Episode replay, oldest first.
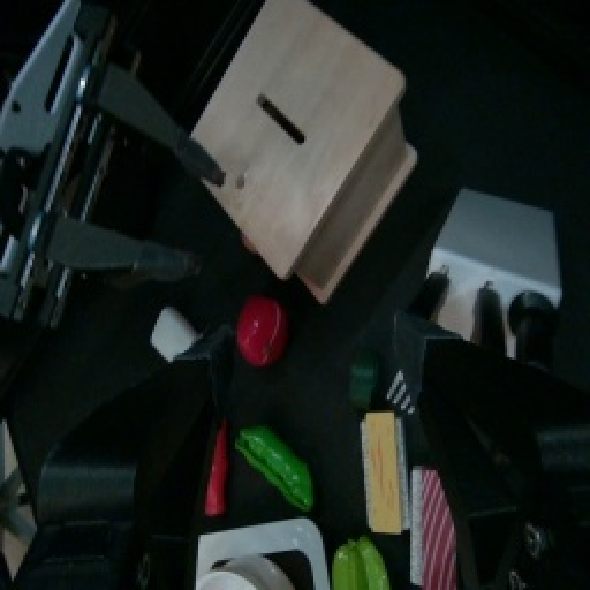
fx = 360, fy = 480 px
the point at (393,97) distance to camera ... 10.4 in.
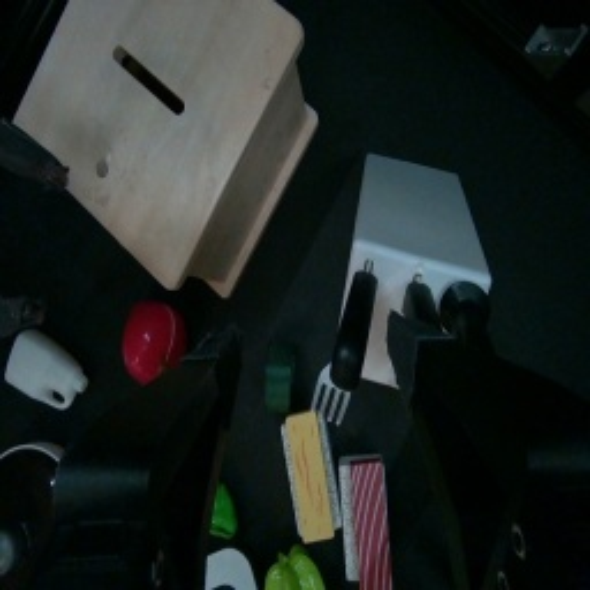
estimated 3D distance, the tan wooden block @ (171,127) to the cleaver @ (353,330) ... 6.2 in.
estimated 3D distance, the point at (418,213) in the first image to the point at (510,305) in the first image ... 6.5 in.
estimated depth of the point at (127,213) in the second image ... 9.0 in.
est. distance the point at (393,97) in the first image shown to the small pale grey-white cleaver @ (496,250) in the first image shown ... 4.3 in.
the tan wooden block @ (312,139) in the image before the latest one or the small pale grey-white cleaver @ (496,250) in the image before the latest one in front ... The small pale grey-white cleaver.
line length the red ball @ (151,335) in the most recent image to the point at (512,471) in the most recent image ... 10.8 in.
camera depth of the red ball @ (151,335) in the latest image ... 11.7 in.
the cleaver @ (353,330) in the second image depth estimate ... 5.5 in.
